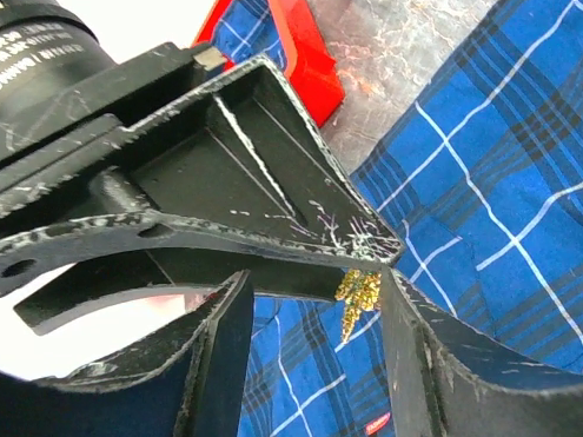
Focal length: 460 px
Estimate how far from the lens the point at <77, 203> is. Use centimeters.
12.6 centimeters
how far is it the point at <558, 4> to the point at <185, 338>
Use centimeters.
32.1 centimeters
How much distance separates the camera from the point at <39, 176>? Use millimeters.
115 millimeters
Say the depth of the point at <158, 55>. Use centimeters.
14.6 centimeters
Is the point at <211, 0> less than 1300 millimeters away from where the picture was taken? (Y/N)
Y
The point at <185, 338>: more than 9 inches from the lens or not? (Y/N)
N
